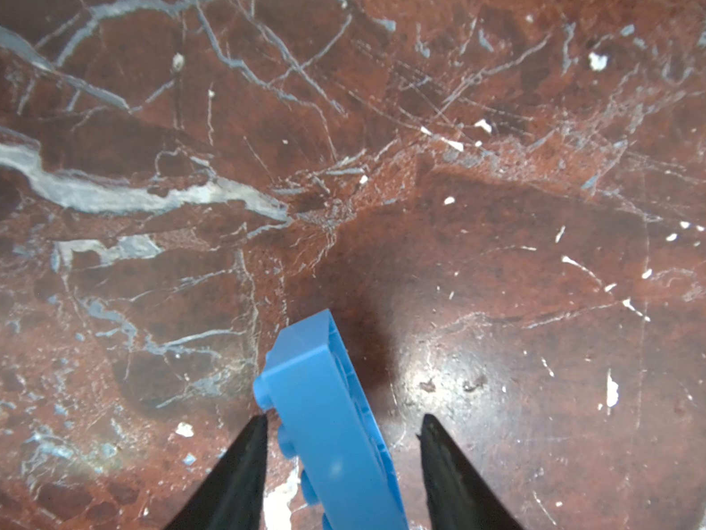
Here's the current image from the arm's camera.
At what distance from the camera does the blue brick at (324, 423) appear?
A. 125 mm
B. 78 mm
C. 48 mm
B
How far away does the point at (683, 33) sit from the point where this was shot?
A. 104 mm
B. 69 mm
A
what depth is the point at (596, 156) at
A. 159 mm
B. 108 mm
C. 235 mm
B
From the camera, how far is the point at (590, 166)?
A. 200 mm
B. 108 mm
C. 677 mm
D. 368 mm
B
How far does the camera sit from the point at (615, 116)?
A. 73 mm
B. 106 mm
B
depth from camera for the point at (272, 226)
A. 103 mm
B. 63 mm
A
